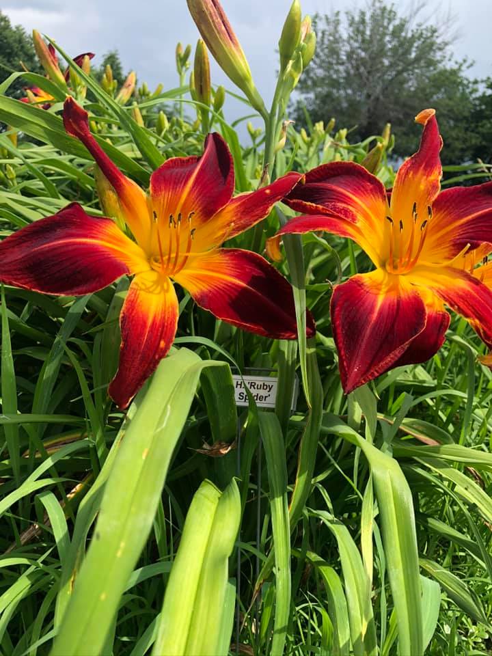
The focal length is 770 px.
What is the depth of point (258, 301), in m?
0.455
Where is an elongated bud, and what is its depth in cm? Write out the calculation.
Location: (201, 74)
Opposite edges: (199, 39), (203, 104)
Size in pixels = sqrt((203 - 199)^2 + (104 - 39)^2) = 65 px
Real size: about 5.1 cm
Distance = focal length * real size / size in pixels = 770 * 5.1 / 65 = 60.4 cm
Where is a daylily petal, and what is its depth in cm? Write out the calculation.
Location: (112, 173)
Opposite edges: (65, 100), (149, 246)
Size in pixels = sqrt((149 - 65)^2 + (246 - 100)^2) = 168 px
Real size: about 10.3 cm
Distance = focal length * real size / size in pixels = 770 * 10.3 / 168 = 47.2 cm
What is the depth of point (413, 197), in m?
0.512
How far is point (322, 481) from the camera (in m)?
0.591
